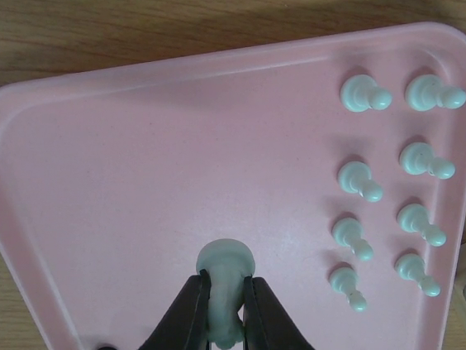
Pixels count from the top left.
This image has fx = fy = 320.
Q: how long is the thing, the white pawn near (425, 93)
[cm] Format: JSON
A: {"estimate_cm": 2.3}
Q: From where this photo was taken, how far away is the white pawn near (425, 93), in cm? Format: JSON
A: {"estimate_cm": 14.0}
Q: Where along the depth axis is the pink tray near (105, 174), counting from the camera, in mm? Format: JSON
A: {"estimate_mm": 146}
